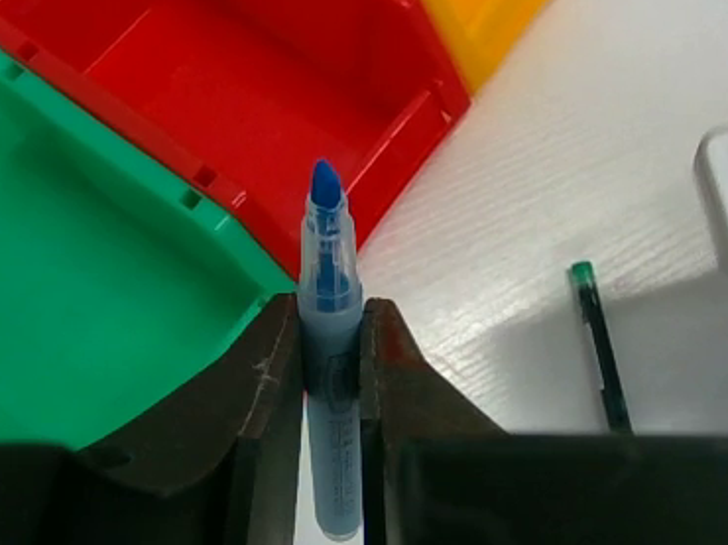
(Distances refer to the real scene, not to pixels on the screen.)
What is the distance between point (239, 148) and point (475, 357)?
0.478 feet

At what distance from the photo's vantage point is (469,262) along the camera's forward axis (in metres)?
0.36

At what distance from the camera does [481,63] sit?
33.8cm

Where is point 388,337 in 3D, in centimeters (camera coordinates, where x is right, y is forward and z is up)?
(0.4, 11.9, -1.0)

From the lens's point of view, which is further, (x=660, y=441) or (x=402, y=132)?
(x=402, y=132)

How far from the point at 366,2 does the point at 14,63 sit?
5.52 inches

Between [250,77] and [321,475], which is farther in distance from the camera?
[250,77]

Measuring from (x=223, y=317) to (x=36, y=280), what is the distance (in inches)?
3.34

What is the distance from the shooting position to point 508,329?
0.35 metres

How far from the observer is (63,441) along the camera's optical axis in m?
0.32

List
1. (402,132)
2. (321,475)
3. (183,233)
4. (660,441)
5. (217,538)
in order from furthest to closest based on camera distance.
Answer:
(402,132) → (183,233) → (321,475) → (217,538) → (660,441)

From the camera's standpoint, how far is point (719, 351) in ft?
1.16

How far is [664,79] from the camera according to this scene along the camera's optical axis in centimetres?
39.2

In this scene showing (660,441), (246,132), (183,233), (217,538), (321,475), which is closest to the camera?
(660,441)

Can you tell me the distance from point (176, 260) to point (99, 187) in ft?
0.15

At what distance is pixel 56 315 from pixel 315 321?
0.802ft

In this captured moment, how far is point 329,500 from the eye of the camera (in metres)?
0.17

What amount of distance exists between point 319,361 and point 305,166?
238 millimetres

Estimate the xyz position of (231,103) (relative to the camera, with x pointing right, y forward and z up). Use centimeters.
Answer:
(-6.4, 36.8, 8.2)

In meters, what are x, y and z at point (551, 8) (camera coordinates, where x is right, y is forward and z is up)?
(0.100, 0.400, 0.140)

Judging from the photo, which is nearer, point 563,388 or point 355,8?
point 355,8

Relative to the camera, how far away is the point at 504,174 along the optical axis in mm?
371

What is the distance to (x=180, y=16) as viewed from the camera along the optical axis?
0.38m
